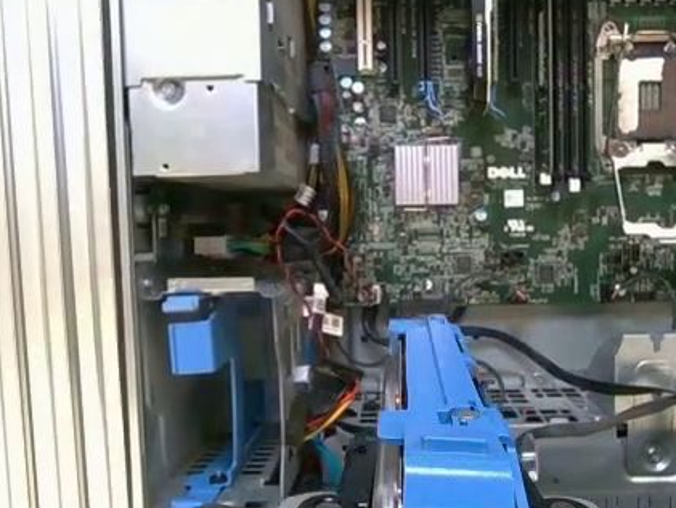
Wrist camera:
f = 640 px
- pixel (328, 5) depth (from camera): 0.448 m
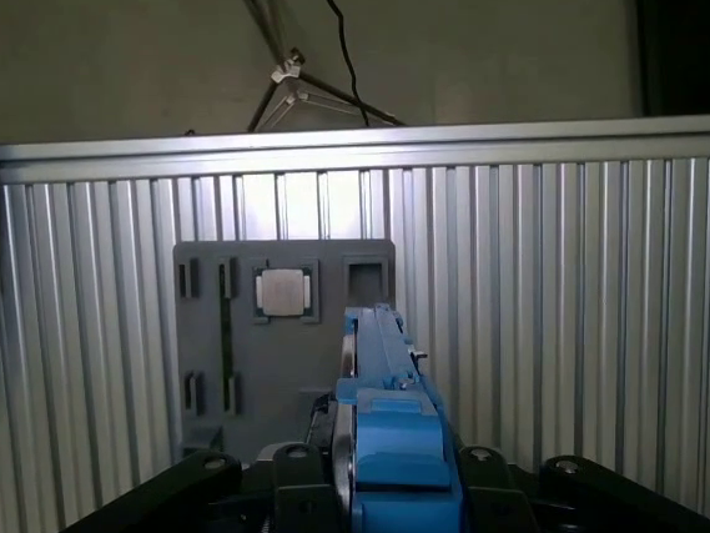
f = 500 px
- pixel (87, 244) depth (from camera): 0.455 m
